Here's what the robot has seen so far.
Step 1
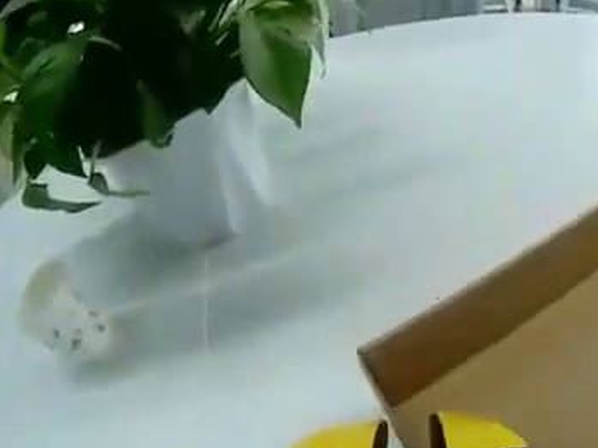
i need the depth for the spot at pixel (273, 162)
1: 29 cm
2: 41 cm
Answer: 2: 41 cm
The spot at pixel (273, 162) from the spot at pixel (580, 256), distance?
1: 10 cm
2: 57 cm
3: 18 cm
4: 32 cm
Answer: 4: 32 cm
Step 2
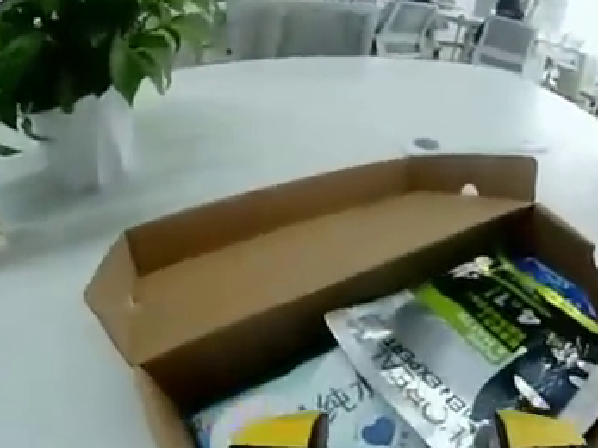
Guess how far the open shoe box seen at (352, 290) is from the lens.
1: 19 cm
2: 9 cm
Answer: 1: 19 cm
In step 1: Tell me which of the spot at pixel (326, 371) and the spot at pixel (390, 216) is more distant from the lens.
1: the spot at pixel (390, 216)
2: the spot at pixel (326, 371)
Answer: 1: the spot at pixel (390, 216)
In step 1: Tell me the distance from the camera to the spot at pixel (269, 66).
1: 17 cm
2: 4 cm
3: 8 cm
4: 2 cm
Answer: 1: 17 cm
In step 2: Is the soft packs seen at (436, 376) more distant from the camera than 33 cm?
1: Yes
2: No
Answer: 2: No
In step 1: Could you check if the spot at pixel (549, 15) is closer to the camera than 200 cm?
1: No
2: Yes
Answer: 2: Yes
